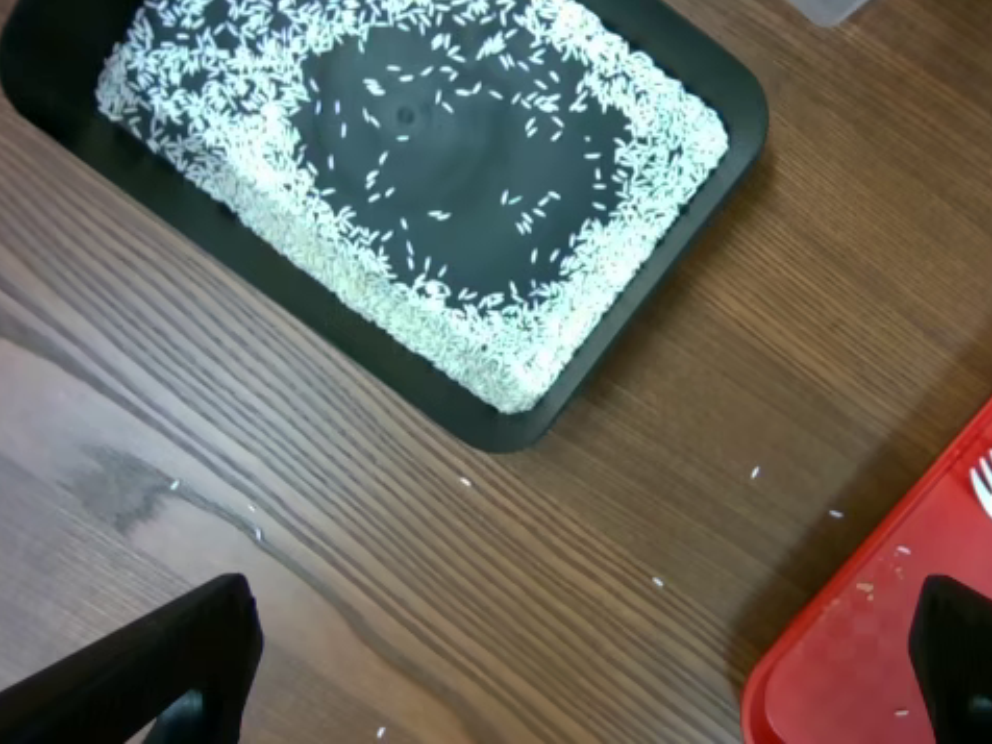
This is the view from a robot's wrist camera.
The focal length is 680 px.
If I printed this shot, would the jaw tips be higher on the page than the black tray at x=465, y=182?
no
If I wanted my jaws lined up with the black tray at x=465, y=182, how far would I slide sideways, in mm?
left: 56
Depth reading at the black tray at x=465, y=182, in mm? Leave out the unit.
303
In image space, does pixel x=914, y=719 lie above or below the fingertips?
below
